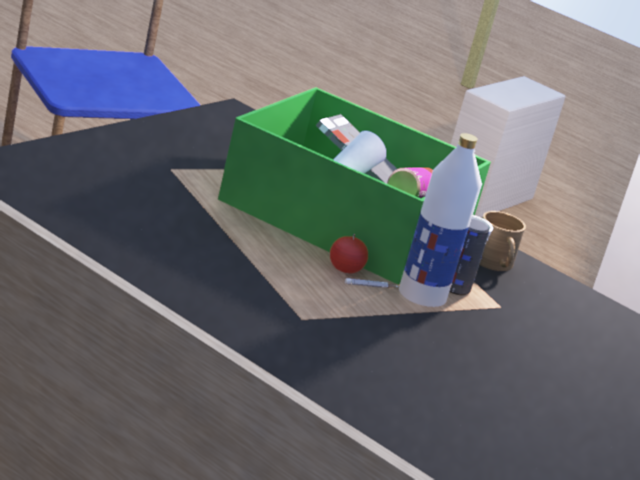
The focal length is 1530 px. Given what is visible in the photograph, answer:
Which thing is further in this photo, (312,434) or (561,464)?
(561,464)

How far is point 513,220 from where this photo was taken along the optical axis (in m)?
2.941

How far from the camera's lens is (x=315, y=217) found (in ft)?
9.199

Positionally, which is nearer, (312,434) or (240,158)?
(312,434)

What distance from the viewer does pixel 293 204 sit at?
9.253 ft

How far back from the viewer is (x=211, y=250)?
270.9 cm

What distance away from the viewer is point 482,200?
5055 mm

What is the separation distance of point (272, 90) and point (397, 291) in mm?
3093

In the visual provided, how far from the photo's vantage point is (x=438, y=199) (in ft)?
8.613

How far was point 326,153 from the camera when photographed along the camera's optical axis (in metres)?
3.102

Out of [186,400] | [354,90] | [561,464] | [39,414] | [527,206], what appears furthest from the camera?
[354,90]

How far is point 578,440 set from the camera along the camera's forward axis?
2411 mm

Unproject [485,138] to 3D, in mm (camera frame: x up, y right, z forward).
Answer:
(332, 541, 4997)

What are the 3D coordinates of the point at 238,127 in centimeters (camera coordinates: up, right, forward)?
(20.8, -15.1, 283.4)

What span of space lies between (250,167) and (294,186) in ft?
0.320

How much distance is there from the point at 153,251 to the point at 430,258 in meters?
0.482

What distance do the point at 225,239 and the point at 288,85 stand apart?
3.122m
